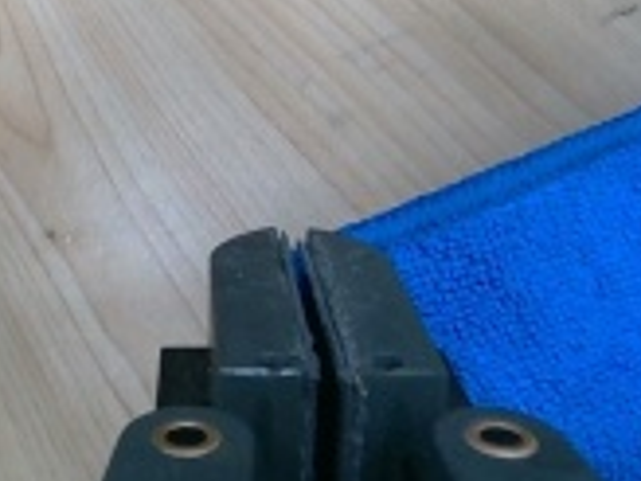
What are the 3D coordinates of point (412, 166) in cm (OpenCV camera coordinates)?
(2.2, -1.9, 21.9)

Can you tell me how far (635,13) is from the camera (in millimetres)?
268

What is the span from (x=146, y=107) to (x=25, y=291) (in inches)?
2.51

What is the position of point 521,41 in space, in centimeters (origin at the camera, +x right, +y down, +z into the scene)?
(5.7, -5.8, 25.5)

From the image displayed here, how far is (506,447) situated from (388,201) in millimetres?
142

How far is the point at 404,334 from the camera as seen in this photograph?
0.084m

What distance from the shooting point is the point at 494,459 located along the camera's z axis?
0.069 m

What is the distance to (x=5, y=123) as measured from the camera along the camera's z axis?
0.701 ft

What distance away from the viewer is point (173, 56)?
0.773ft

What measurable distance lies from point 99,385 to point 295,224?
6.1 centimetres

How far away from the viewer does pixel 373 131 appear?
226mm

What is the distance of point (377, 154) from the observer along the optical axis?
0.221 m

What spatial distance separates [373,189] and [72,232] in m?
0.074

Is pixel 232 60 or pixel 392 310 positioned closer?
pixel 392 310

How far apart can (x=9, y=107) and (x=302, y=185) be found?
0.264 ft

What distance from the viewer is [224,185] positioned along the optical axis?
20.9 cm

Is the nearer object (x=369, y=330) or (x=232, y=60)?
(x=369, y=330)

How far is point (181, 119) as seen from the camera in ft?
0.726

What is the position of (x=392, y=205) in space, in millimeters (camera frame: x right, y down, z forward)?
(17, -9, 211)

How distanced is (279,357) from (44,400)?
10.7 cm
